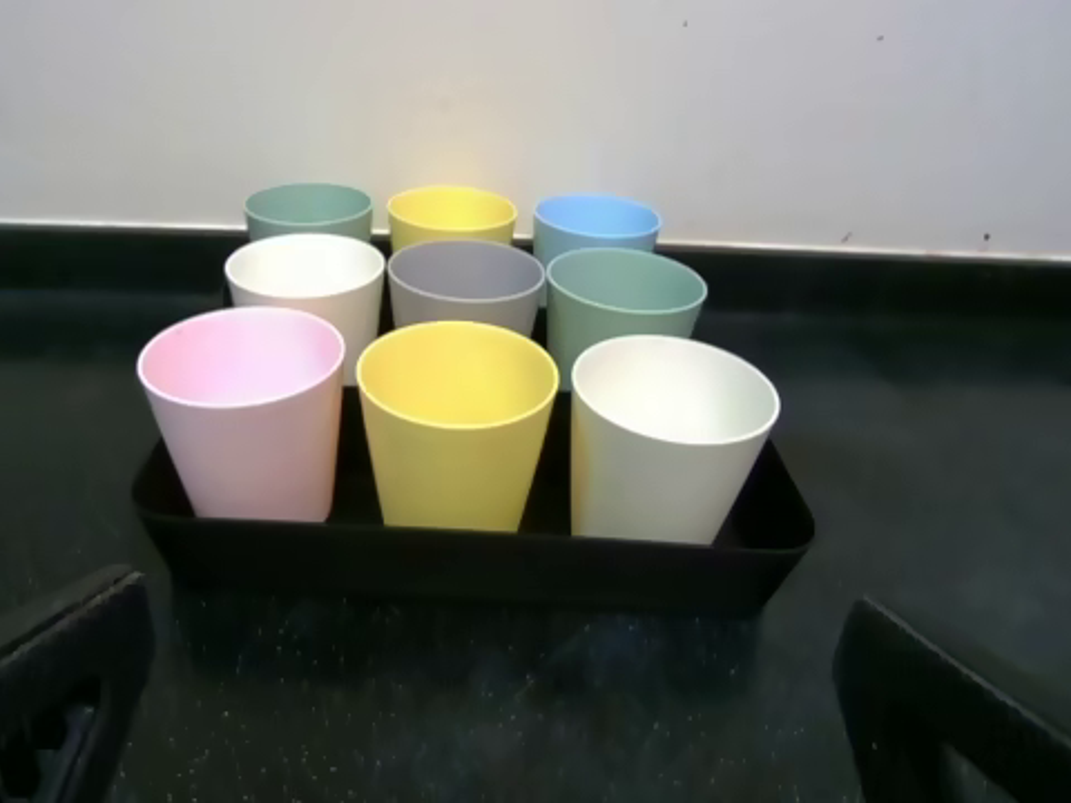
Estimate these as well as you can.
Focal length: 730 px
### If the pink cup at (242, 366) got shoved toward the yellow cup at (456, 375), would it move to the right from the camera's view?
Yes.

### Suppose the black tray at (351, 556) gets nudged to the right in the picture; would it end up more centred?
Yes.

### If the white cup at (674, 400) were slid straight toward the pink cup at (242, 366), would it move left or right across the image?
Left.

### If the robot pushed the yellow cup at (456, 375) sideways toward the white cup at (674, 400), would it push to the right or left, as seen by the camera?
Right.

